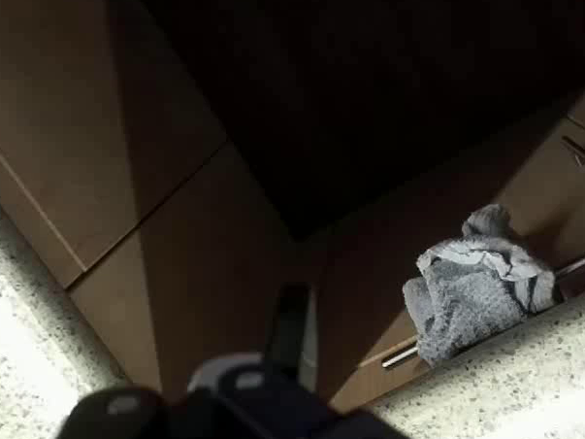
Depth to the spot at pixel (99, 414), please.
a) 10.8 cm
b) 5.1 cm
a)
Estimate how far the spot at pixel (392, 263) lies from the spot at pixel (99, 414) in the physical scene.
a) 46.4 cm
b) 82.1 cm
b)
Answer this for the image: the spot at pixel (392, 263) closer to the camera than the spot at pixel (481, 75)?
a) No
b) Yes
b)
